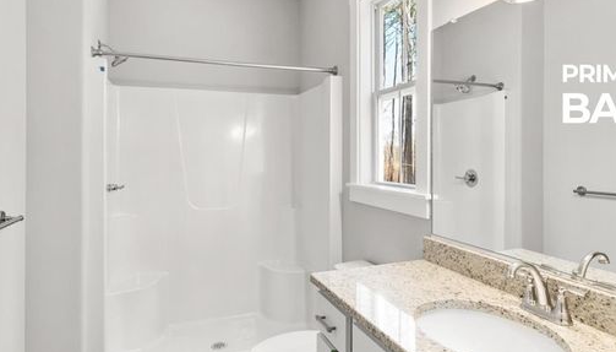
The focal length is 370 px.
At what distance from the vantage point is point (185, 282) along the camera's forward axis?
275 centimetres

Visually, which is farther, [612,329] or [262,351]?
[262,351]

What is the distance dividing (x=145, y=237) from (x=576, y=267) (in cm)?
252

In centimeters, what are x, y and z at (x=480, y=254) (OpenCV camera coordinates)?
(61, 28, 129)

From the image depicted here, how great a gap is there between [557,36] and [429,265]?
91 cm

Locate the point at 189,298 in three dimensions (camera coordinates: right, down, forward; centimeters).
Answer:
(-89, 92, 275)

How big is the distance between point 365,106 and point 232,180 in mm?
1278

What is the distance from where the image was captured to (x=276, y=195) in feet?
9.76

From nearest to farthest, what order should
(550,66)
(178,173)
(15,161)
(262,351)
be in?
(550,66) → (15,161) → (262,351) → (178,173)

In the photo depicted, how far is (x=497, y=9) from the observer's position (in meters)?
1.27

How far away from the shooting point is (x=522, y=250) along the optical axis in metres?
1.16

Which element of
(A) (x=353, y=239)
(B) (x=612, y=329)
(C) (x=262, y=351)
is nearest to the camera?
(B) (x=612, y=329)

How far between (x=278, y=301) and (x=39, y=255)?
1.61 meters

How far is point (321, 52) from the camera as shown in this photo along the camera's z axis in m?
2.64

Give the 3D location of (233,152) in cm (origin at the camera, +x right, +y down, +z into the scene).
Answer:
(-58, -18, 287)

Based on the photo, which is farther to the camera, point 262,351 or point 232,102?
point 232,102

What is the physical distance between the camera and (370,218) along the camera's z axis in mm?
2011

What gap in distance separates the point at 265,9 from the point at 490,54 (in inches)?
86.8

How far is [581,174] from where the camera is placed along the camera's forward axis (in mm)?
990

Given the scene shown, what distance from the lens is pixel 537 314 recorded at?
993 millimetres

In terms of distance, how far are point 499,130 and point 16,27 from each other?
6.19 feet

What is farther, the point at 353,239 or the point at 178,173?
the point at 178,173

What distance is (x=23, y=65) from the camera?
5.10ft
